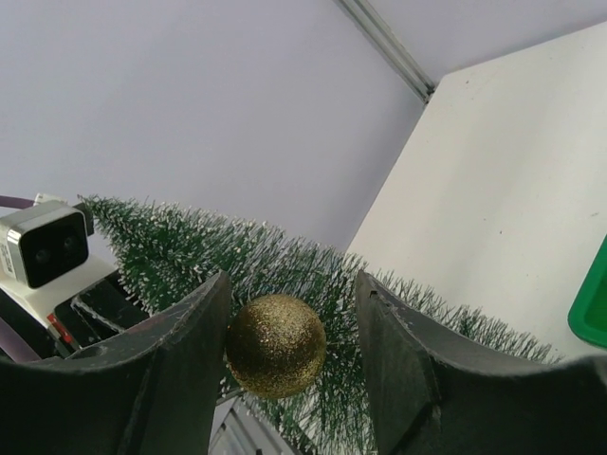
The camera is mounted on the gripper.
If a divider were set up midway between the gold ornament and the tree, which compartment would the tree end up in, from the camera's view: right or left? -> left
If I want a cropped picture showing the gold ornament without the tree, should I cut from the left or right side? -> left
